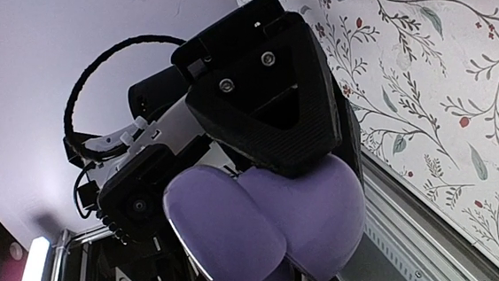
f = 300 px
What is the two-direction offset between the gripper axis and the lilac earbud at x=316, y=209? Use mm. Approximately 12 millimetres to the right and 38 millimetres up.
